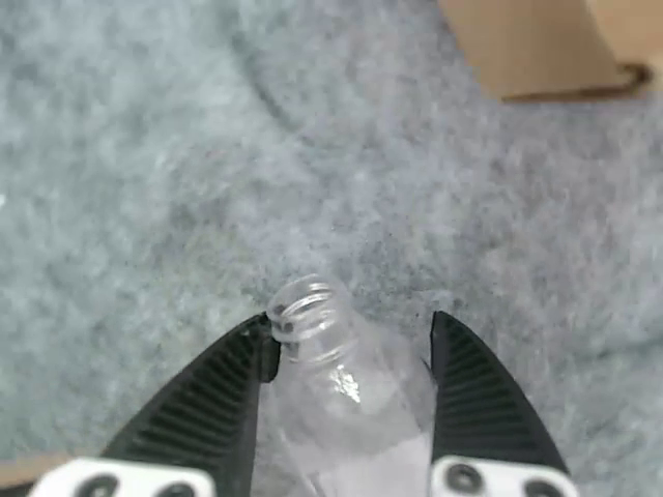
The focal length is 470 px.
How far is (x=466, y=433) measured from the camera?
0.291ft

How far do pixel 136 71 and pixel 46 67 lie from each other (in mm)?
22

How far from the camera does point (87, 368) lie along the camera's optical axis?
0.13 metres

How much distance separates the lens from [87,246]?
12.7 centimetres

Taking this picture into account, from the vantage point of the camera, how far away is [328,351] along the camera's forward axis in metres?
0.13

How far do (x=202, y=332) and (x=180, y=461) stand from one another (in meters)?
0.06

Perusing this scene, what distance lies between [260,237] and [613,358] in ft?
0.40

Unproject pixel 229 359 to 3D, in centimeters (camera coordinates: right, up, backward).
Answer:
(-2.6, -2.6, -10.9)

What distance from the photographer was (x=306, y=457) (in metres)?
0.14

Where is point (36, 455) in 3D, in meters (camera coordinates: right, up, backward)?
(-0.091, -0.061, -0.139)

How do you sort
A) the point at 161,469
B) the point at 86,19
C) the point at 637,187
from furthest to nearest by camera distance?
the point at 637,187
the point at 86,19
the point at 161,469

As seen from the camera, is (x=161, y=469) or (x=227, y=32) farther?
(x=227, y=32)

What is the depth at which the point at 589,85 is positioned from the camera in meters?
0.08

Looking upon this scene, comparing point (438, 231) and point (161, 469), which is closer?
point (161, 469)

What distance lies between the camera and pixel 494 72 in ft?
0.38

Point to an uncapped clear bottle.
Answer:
(312,316)

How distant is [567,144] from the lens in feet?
0.45

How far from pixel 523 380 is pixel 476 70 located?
0.10 metres
